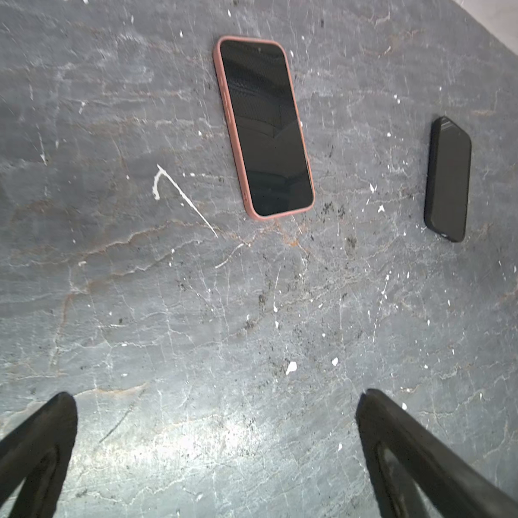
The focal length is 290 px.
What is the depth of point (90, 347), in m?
0.190
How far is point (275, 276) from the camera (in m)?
0.259
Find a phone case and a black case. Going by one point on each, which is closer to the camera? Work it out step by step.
Phone case: pixel (235, 38), depth ≈ 25.6 cm
Black case: pixel (453, 234), depth ≈ 37.6 cm
Depths: 25.6 < 37.6
Closer: phone case
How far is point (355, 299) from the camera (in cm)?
29.8
